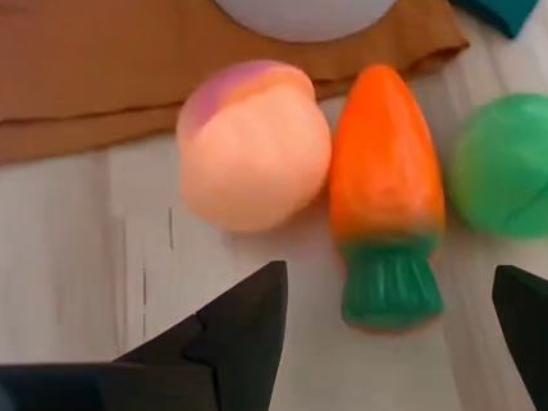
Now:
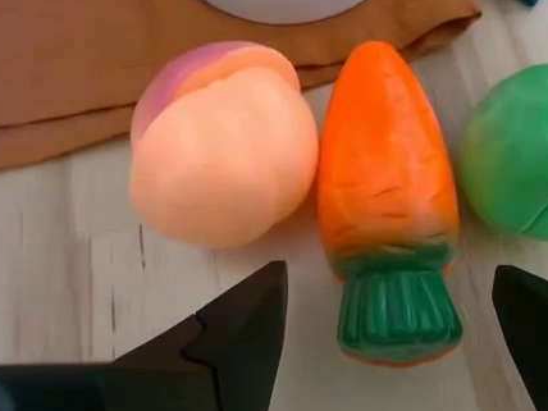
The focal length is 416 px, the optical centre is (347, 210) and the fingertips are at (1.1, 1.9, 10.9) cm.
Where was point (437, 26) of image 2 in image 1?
[431, 53]
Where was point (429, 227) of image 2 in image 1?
[421, 221]
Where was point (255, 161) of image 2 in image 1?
[283, 163]
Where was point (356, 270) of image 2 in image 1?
[359, 253]
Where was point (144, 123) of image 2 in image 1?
[191, 129]
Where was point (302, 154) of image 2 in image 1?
[319, 158]
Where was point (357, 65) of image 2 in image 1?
[366, 85]
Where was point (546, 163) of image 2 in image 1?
[518, 174]
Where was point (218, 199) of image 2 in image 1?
[252, 191]
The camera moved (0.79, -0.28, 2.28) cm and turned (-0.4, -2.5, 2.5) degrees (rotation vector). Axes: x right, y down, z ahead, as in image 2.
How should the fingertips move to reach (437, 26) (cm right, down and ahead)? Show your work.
Same point in image 1: (431, 53)
Lens distortion: small
Corrected for the turn = (431, 53) rotated by (0.4, 2.5, -2.5) degrees = (443, 44)
Disparity in y = 44 - 26 = 18 px
Pixels from centre = 44 - 210 = -166 px
Depth = (focal length · move down - pixels from centre · move ahead) / disparity = (416 · (-0.28) - (-166) · 2.28) / 18 = (-116.48 - (-378.48)) / 18 = 262 / 18 = 14.6 cm
Right of the camera = (x - centre x) · depth / focal length = (437 - 347) · 14.6 / 416 = 3.2 cm
Down from the camera = (y - centre y) · depth / focal length = (26 - 210) · 14.6 / 416 = -6.5 cm
From the fingertips = (right, down, depth) - fingertips = (3.2, -6.5, 14.6) - (1.1, 1.9, 10.9) = (2.1, -8.4, 3.7) cm
Between the fingers? no
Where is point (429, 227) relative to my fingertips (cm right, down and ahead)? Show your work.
Same point in image 1: (421, 221)
Lens distortion: small
Corrected for the turn = (421, 221) rotated by (0.4, 2.5, -2.5) degrees = (440, 215)
Disparity in y = 215 - 227 = -12 px
Pixels from centre = 215 - 210 = 5 px
Depth = (focal length · move down - pixels from centre · move ahead) / disparity = (416 · (-0.28) - 5 · 2.28) / (-12) = (-116.48 - 11.4) / (-12) = -127.88 / (-12) = 10.7 cm
Right of the camera = (x - centre x) · depth / focal length = (429 - 347) · 10.7 / 416 = 2.1 cm
Down from the camera = (y - centre y) · depth / focal length = (227 - 210) · 10.7 / 416 = 0.4 cm
From the fingertips = (right, down, depth) - fingertips = (2.1, 0.4, 10.7) - (1.1, 1.9, 10.9) = (1.0, -1.5, -0.2) cm
Between the fingers? maybe
